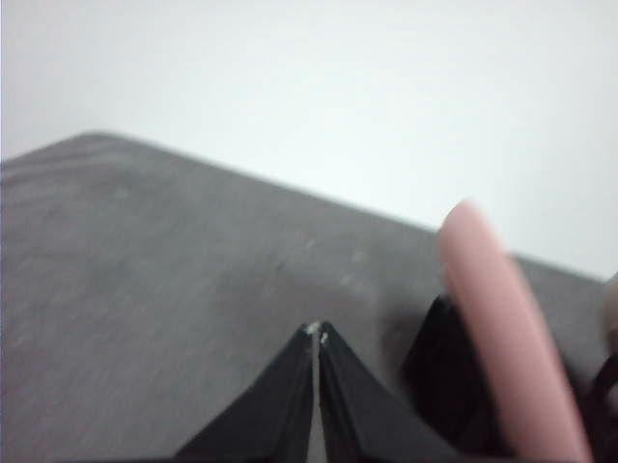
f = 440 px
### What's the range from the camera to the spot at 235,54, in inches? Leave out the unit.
26.6

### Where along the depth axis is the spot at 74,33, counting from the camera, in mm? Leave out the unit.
677

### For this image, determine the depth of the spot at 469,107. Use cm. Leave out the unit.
68.5

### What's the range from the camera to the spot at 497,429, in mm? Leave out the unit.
251

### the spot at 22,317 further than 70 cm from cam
No

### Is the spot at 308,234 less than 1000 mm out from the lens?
Yes

